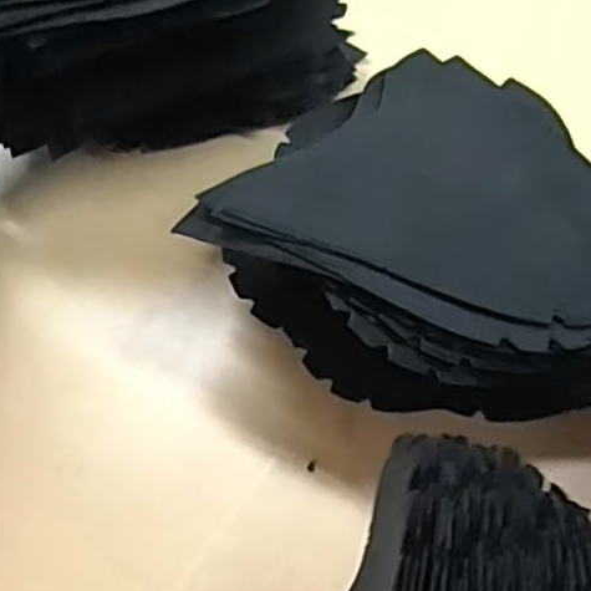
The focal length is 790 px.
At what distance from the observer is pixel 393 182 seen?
502mm

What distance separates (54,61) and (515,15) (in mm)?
455

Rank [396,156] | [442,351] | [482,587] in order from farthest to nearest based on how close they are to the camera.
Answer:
[396,156] > [442,351] > [482,587]

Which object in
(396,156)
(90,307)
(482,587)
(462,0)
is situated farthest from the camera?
(462,0)

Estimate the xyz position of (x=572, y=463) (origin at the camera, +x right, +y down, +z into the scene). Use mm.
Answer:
(177, 108, 526)

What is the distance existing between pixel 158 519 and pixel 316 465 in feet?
0.358

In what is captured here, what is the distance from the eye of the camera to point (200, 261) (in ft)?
2.104

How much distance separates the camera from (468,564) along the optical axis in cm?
27.4

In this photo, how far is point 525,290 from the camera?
47.1cm

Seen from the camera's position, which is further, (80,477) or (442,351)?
(80,477)

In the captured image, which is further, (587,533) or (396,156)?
(396,156)

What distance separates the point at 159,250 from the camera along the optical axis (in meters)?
0.652

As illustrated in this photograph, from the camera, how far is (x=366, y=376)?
1.742 feet

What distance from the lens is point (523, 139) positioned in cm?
55.5

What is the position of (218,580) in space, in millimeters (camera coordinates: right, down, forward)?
(-48, 175, 484)

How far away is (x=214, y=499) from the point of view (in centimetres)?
51.2

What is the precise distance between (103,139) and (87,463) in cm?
28.5

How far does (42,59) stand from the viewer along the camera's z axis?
55.4cm

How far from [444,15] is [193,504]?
52.5 cm

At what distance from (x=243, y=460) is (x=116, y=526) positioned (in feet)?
0.304

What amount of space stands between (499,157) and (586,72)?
0.267 metres

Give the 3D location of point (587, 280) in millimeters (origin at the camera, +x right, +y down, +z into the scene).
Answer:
(171, -9, 483)

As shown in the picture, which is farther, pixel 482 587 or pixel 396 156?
pixel 396 156
